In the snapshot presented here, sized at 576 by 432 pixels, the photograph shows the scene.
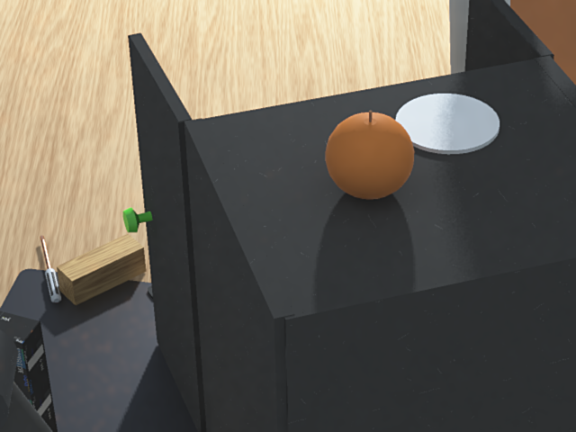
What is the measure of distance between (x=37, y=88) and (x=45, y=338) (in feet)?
1.856

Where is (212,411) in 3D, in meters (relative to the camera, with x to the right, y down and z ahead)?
(-0.077, 0.202, 1.531)

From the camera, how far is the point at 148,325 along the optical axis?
69.52 inches

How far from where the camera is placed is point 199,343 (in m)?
1.526

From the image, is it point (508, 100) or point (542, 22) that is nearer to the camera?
point (508, 100)

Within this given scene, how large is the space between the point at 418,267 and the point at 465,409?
15.0 centimetres

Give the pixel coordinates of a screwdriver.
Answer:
(50, 276)

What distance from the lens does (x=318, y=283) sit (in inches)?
46.12

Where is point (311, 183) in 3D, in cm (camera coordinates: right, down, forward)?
(2.1, -2.8, 128.0)

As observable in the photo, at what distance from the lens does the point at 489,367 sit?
48.68 inches

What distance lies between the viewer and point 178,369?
1644 mm

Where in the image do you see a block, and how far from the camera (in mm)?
(101, 269), 1796 mm

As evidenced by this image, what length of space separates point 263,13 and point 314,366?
127.1cm

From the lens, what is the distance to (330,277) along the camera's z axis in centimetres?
117.7

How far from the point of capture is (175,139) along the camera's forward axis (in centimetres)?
138.9

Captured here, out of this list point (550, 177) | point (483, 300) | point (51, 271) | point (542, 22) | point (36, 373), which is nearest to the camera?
point (483, 300)

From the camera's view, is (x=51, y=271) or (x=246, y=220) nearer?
(x=246, y=220)

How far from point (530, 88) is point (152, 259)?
1.582 ft

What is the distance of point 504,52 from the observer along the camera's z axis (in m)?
1.526
